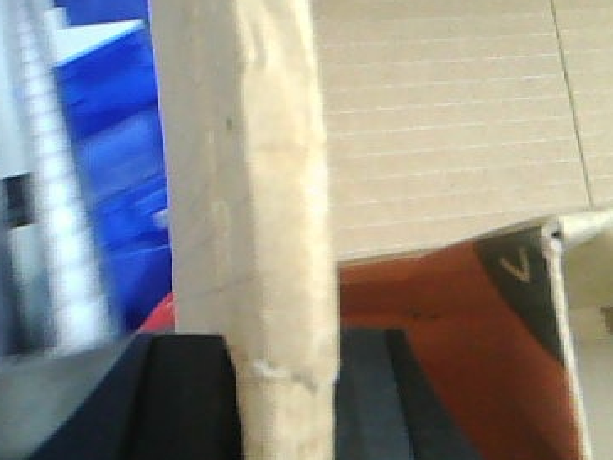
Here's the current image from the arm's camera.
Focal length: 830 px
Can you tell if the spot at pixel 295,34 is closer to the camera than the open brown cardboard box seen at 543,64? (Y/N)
Y
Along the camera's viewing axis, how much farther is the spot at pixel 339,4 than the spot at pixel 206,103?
~20.3 centimetres
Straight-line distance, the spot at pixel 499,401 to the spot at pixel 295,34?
~9.1 centimetres
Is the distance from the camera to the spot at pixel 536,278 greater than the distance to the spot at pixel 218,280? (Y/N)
Y
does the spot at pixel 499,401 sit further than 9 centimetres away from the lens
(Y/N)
Y
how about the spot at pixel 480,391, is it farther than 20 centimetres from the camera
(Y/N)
N
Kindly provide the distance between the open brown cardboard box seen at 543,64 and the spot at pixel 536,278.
~20.6 centimetres
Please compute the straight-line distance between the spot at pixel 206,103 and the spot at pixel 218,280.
~2.2 centimetres
